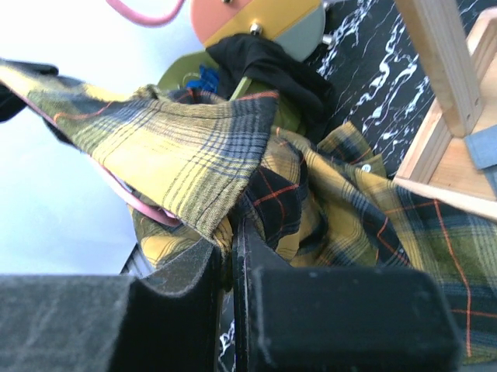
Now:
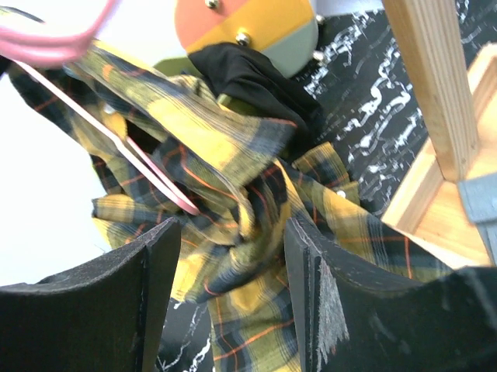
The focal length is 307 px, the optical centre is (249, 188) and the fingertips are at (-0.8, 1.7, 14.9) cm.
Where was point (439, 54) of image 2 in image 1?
[435, 15]
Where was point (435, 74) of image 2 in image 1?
[433, 33]
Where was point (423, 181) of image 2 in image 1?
[431, 138]
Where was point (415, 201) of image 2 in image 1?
[426, 157]
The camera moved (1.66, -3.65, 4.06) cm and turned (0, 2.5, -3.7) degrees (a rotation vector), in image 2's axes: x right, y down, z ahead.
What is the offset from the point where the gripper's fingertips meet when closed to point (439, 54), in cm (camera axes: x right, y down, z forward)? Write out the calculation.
In image 1: (435, 15)
Lens distortion: small
With the camera's turn undone = (435, 15) rotated by (0, -2.5, 3.7) degrees = (428, 31)
Shift in y = 31 − 54 = -23 px
Pixels from centre = 31 − 188 = -157 px
Depth = (focal length × move down − pixels from centre × move ahead) / shift = (307 × (-3.65) − (-157) × 4.06) / (-23) = (-1120.55 − (-637.42)) / (-23) = -483.13 / (-23) = 21.0 cm
Right of the camera ≈ 13.2 cm
Down from the camera ≈ -9.3 cm
Offset = (right, down, depth) − fingertips = (13.2, -9.3, 21.0) − (-0.8, 1.7, 14.9) = (14.0, -11.0, 6.1) cm
If I closed now, would that point be between the fingertips? no
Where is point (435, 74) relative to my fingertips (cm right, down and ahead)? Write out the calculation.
In image 1: (433, 33)
Lens distortion: small
With the camera's turn undone = (433, 33) rotated by (0, -2.5, 3.7) degrees = (425, 48)
Shift in y = 48 − 74 = -26 px
Pixels from centre = 48 − 188 = -140 px
Depth = (focal length × move down − pixels from centre × move ahead) / shift = (307 × (-3.65) − (-140) × 4.06) / (-26) = (-1120.55 − (-568.4)) / (-26) = -552.15 / (-26) = 21.2 cm
Right of the camera ≈ 13.1 cm
Down from the camera ≈ -8.1 cm
Offset = (right, down, depth) − fingertips = (13.1, -8.1, 21.2) − (-0.8, 1.7, 14.9) = (13.9, -9.8, 6.3) cm
If I closed now, would that point be between the fingertips? no
